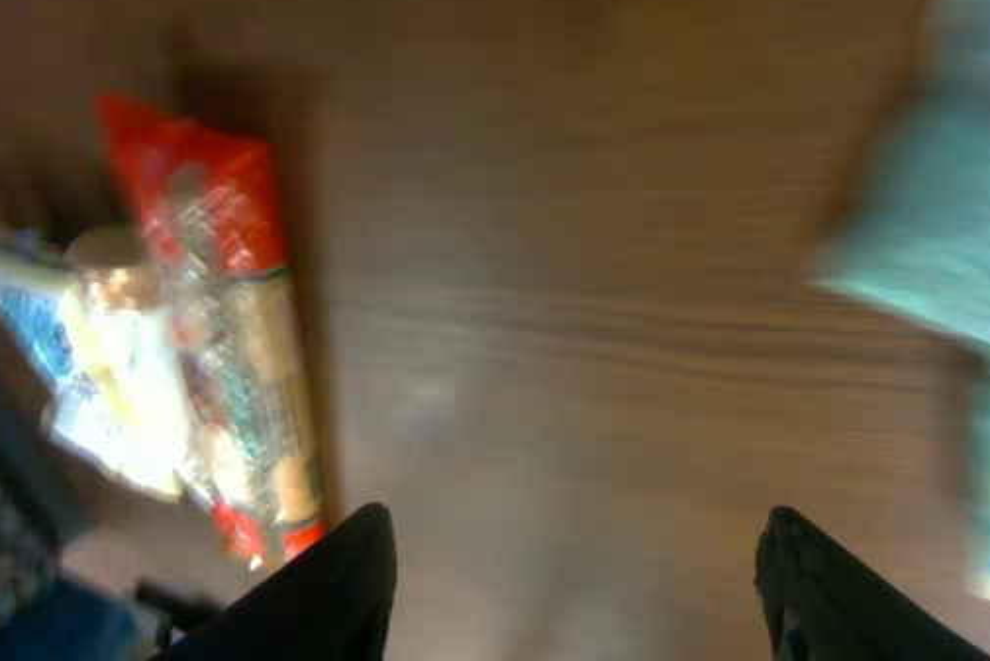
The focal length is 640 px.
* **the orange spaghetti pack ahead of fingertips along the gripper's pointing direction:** 193 mm
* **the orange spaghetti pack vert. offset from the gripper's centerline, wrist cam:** up 12 mm
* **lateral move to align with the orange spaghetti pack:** left 162 mm
